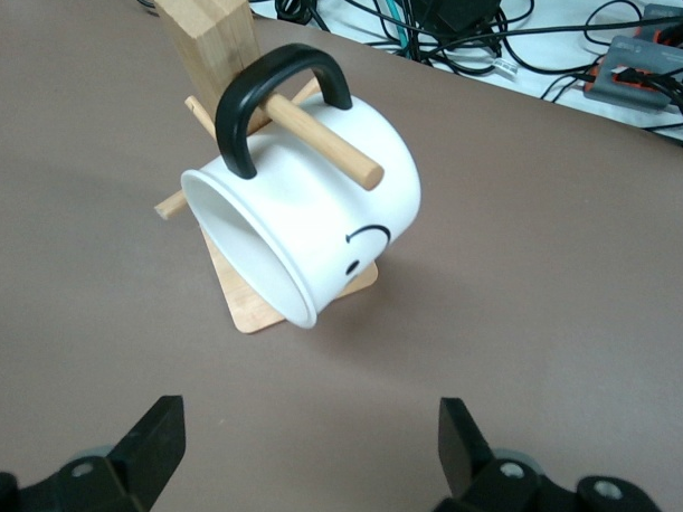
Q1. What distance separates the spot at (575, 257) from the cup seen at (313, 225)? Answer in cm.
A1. 40.9

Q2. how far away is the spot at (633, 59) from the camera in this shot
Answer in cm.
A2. 49.9

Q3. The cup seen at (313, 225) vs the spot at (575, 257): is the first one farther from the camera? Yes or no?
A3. no

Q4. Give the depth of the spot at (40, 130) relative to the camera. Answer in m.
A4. 0.496

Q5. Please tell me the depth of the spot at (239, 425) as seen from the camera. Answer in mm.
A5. 435

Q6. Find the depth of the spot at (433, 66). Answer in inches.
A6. 21.3

